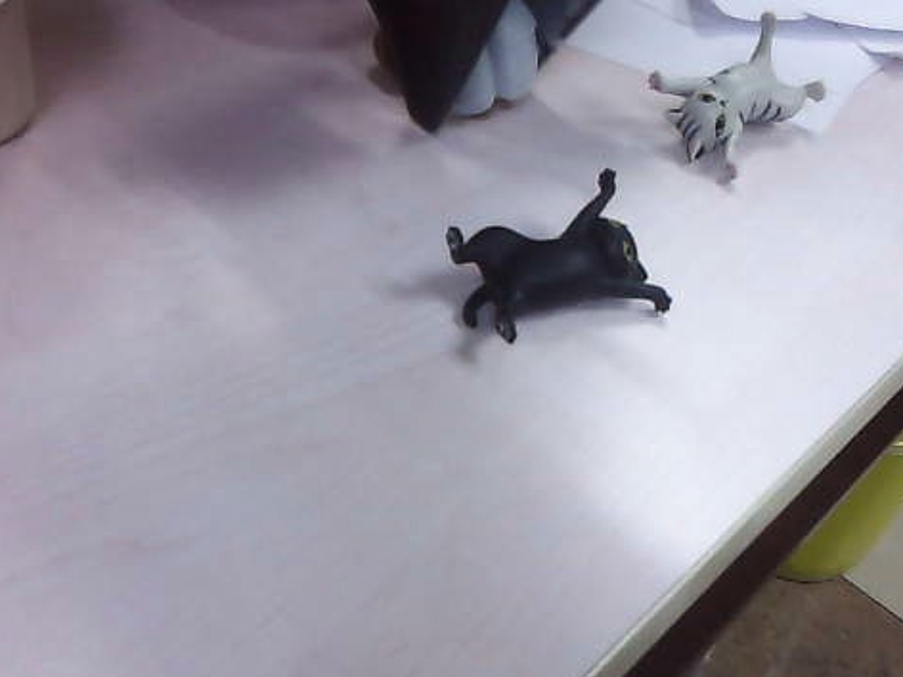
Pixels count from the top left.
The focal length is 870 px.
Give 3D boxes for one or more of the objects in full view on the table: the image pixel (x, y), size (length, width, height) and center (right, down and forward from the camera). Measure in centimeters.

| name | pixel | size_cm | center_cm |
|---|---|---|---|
| black cat figurine | [595, 257] | [5.2, 3.6, 1.6] | [2.8, -1.7, 23.6] |

